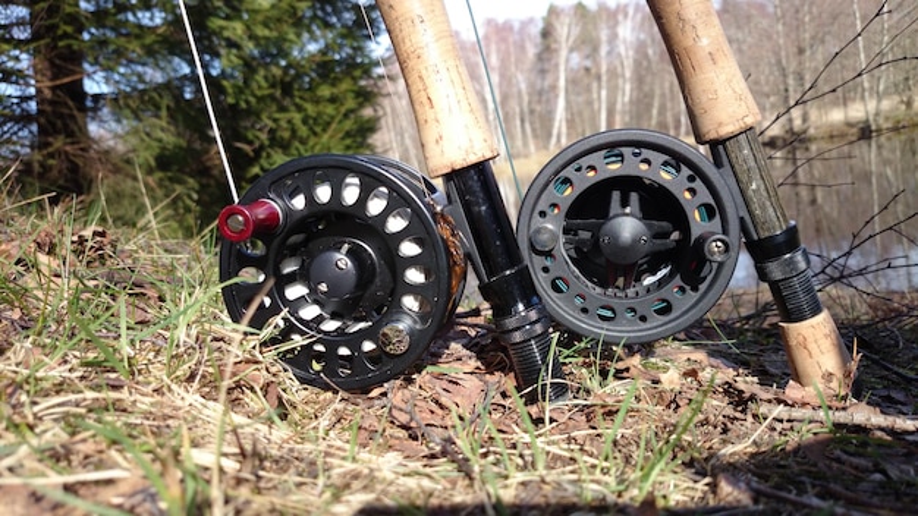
Let me know the depth of the fly reel spool at pixel x=342, y=266. Tell me briefly.
Roughly 13 inches.
The fly reel spool at pixel x=342, y=266 width? Tell me briefly.
roughly 3 inches
Could you tell me whether the reel handle knob at pixel x=248, y=220 would fit into a gap 0.9 inches wide?
Yes.
